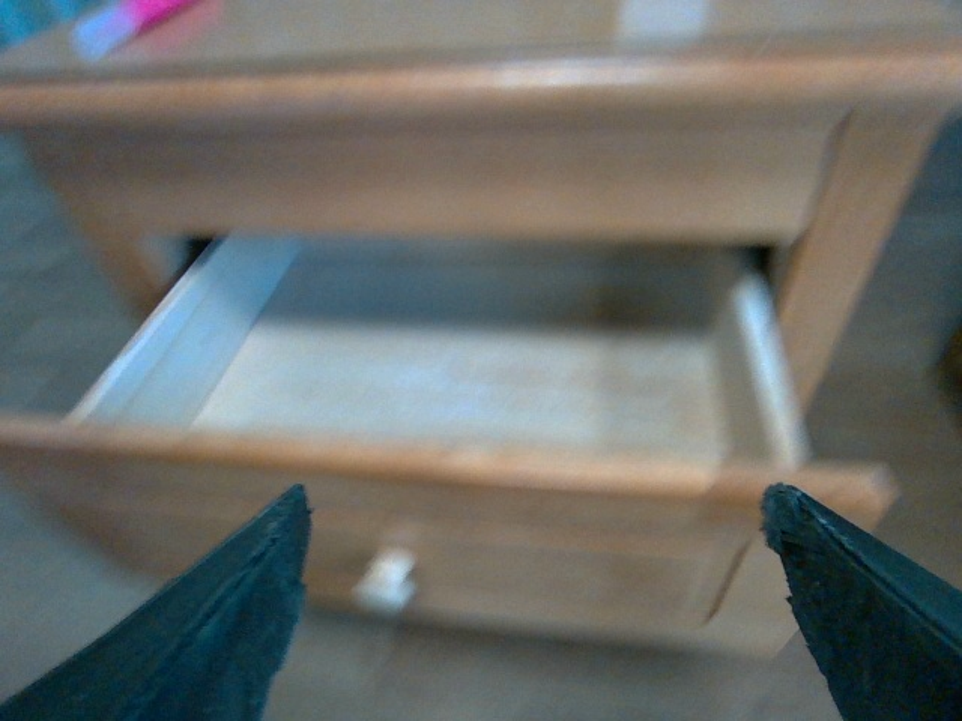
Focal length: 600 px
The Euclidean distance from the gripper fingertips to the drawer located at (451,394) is 296mm.
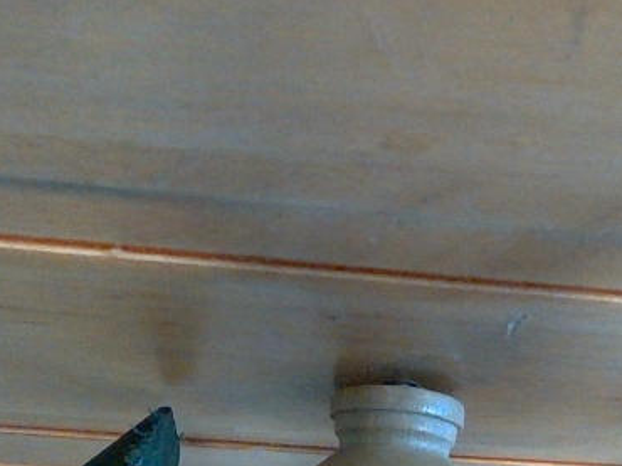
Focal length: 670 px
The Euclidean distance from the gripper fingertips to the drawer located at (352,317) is 33mm.
